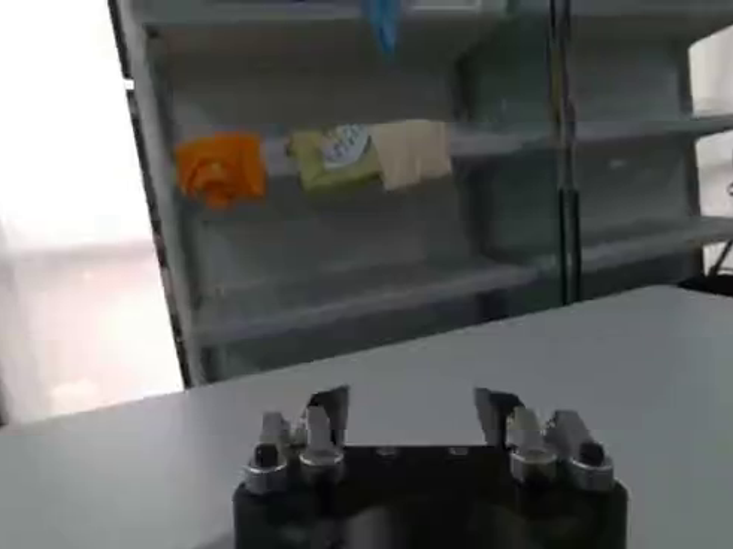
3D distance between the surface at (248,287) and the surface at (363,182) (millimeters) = 544
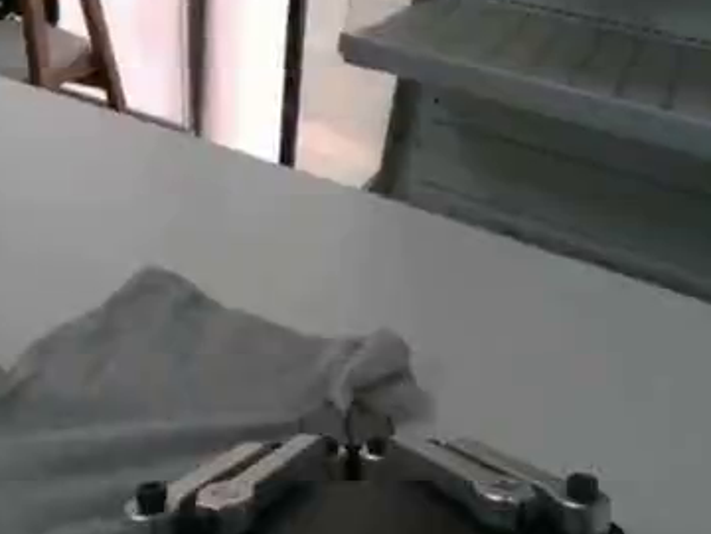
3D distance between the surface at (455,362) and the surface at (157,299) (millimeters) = 119
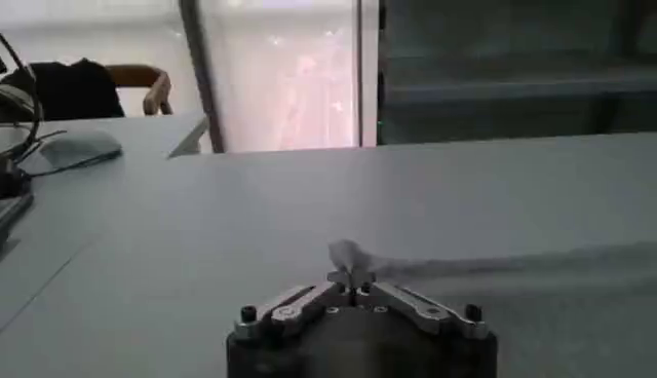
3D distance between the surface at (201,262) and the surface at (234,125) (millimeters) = 1433
